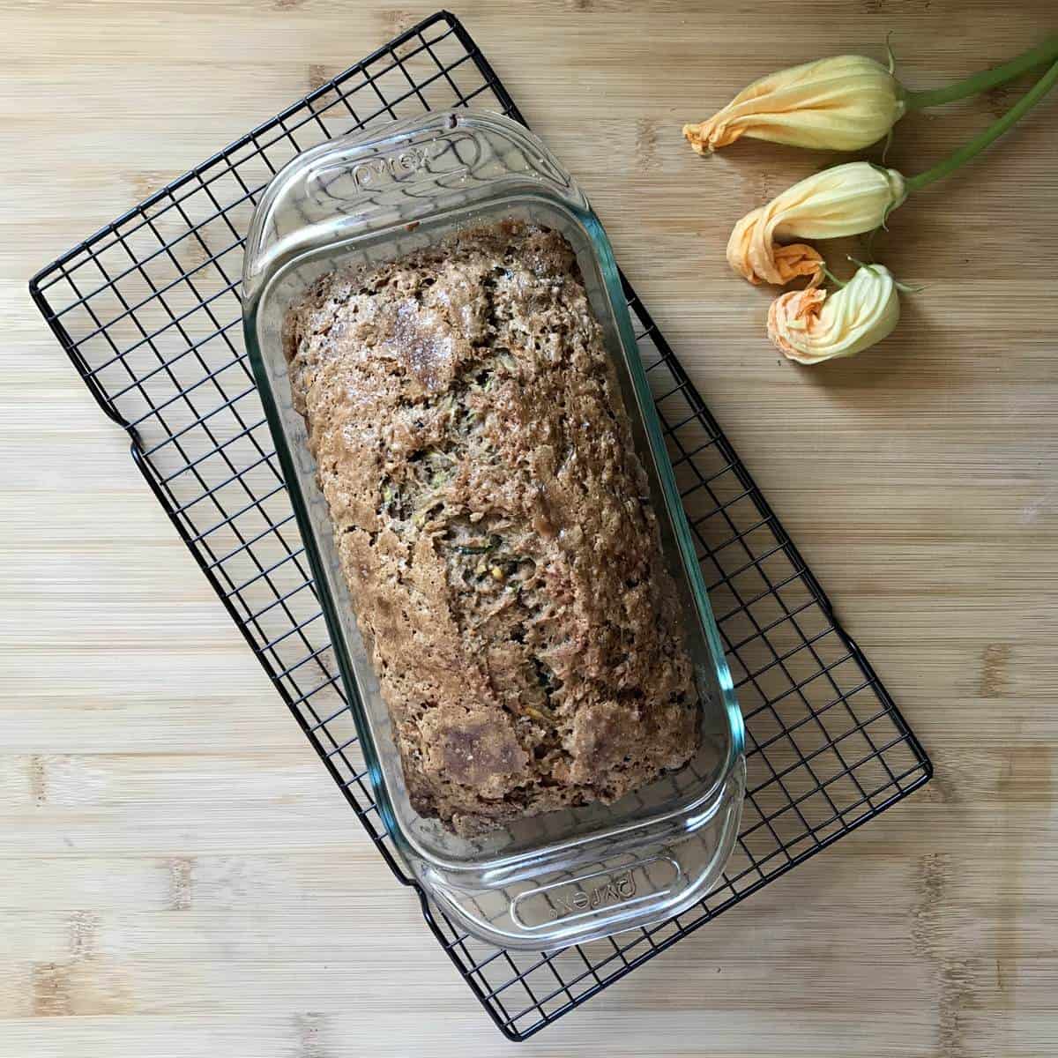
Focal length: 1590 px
max dimension of the pyrex glass baking dish @ (548, 847): 28.6 cm
width of the baked bread crust @ (495, 527): 10.2 cm
physical length of the black wire cooling rack @ (266, 589): 35.1 cm
the squash blossom @ (810, 108) len: 8.0 cm
the pyrex glass baking dish @ (548, 847) depth from viewpoint: 55.0 cm
the baked bread crust @ (495, 527) tip-to-tip length: 18.6 cm
